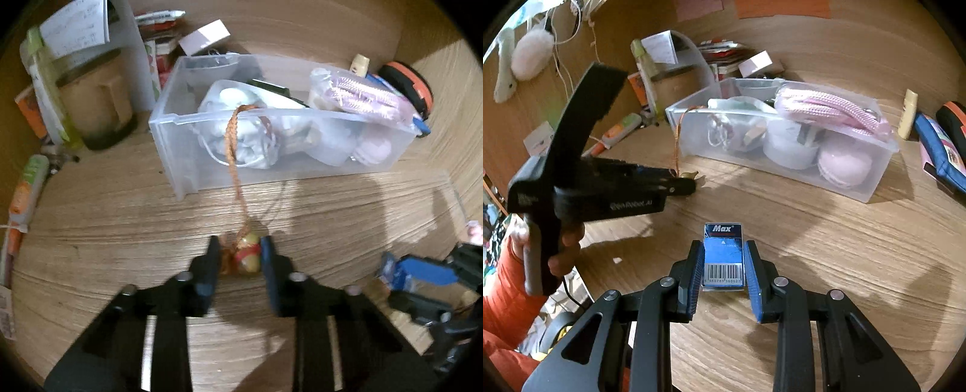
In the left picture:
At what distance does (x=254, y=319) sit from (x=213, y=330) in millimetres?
27

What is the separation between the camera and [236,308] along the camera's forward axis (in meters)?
0.103

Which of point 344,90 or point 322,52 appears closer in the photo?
point 344,90

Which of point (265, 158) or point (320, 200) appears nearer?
point (265, 158)

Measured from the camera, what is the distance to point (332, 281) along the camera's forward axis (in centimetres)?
11.3

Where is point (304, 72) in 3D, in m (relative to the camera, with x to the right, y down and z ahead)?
(0.089, -0.174, 0.209)

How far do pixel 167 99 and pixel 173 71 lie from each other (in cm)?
6.8

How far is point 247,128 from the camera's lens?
0.105 m

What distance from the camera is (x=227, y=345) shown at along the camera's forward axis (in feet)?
0.290

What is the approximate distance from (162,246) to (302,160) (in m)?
0.127

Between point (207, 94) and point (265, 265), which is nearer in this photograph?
point (265, 265)

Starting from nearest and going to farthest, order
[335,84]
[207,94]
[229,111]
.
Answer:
[229,111]
[335,84]
[207,94]

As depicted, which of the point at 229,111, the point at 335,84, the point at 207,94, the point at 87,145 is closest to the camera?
the point at 229,111

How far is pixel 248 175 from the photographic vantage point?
0.148 m

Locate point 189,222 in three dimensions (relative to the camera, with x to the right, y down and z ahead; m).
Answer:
(-0.040, 0.021, 0.138)

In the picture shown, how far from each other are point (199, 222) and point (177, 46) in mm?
251

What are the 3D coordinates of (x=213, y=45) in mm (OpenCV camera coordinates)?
(-42, -224, 208)

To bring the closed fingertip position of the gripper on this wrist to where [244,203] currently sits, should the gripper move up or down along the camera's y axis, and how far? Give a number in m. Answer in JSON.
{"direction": "up", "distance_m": 0.028}

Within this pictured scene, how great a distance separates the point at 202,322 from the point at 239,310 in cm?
2.6

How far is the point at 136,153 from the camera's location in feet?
0.592

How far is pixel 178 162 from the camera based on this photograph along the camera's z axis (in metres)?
0.115

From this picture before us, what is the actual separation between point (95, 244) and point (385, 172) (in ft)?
1.062

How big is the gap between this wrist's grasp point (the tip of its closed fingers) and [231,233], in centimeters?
1.0

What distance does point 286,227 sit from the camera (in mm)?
139

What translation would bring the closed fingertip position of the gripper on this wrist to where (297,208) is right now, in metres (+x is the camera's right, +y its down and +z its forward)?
(0.047, -0.024, 0.019)

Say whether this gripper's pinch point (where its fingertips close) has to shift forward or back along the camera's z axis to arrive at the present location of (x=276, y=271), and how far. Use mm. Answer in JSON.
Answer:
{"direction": "back", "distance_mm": 46}

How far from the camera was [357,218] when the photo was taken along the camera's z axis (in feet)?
0.474
